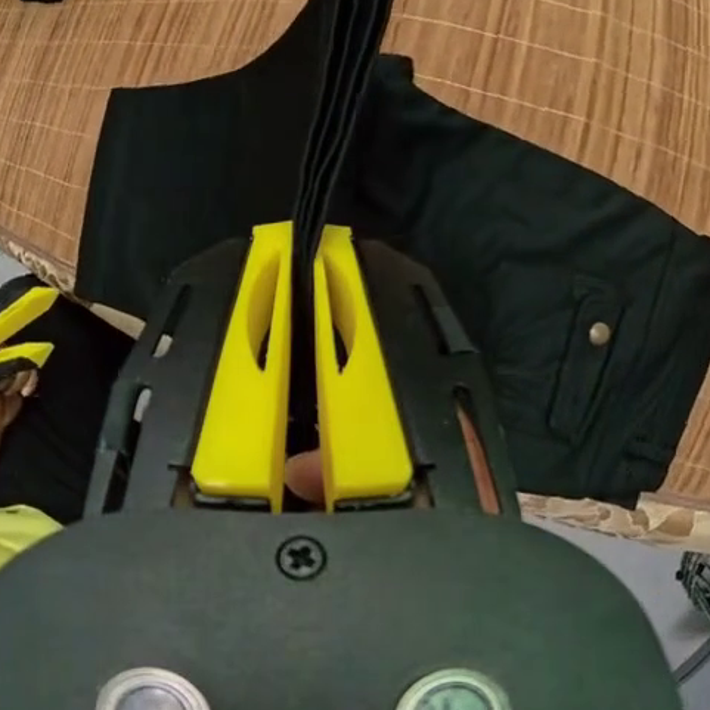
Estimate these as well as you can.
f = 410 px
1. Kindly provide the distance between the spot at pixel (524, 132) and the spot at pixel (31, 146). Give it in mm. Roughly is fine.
Roughly 649 millimetres.
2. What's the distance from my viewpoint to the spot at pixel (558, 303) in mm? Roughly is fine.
324 millimetres.
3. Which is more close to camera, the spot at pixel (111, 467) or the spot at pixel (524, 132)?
Should be the spot at pixel (111, 467).
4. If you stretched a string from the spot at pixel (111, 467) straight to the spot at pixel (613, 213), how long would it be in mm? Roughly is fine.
Roughly 370 millimetres in a straight line.
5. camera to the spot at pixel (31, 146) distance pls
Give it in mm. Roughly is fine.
423 millimetres.
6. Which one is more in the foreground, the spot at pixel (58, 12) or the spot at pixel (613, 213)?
Should be the spot at pixel (613, 213).
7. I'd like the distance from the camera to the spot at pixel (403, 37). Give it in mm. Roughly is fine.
Estimated at 312 millimetres.
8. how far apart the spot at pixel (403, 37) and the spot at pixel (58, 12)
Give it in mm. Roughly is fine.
roughly 555 millimetres
